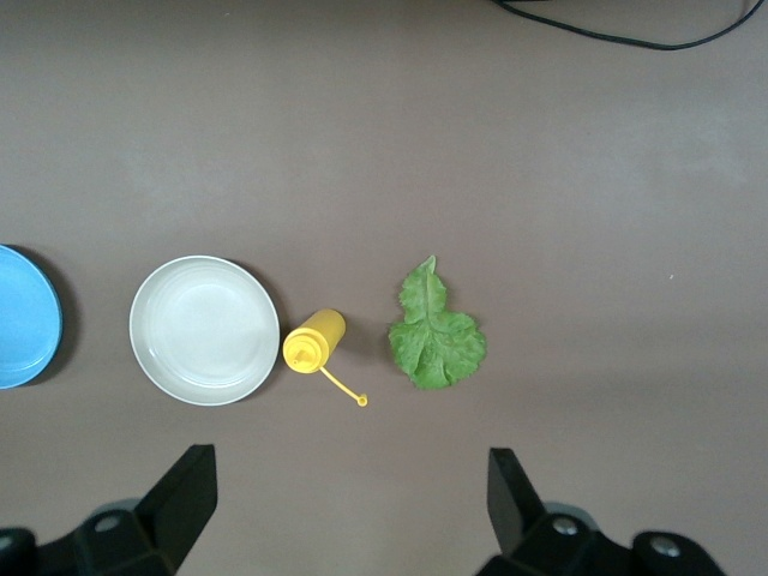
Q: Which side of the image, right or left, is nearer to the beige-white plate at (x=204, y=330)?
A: left
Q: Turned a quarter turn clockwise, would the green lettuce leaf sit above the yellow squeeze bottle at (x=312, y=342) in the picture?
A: no
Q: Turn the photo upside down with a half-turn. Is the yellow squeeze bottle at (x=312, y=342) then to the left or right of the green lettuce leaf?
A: right
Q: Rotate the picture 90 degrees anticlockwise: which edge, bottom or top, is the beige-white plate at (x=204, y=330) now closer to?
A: bottom
